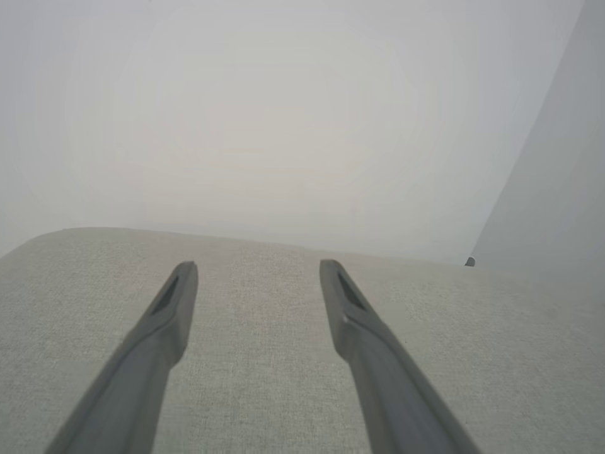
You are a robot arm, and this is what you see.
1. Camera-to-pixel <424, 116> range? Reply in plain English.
In this image, the depth of pixel <424, 116> is roughly 22.3 inches.
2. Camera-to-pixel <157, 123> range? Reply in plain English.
In this image, the depth of pixel <157, 123> is roughly 19.9 inches.
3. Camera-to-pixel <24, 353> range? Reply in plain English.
In this image, the depth of pixel <24, 353> is roughly 8.8 inches.
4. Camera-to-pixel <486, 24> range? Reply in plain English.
In this image, the depth of pixel <486, 24> is roughly 20.0 inches.
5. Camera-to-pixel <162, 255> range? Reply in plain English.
In this image, the depth of pixel <162, 255> is roughly 14.4 inches.
